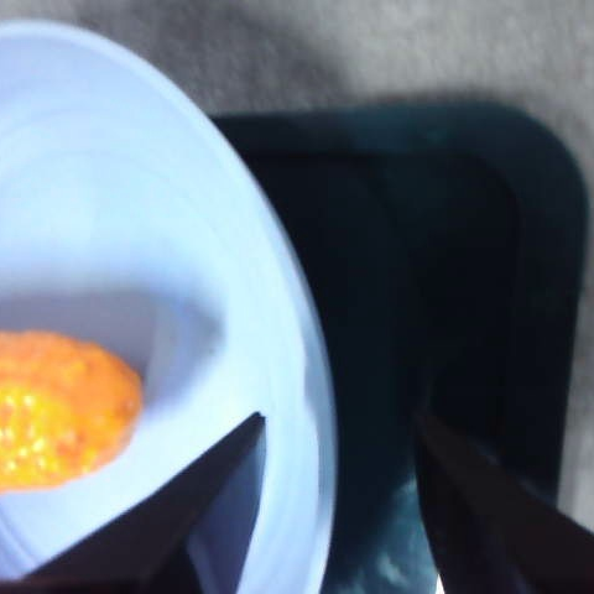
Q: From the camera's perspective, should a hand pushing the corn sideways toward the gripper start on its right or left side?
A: left
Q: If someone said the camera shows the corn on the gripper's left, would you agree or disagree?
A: agree
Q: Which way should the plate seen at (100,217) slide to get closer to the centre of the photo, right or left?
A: right
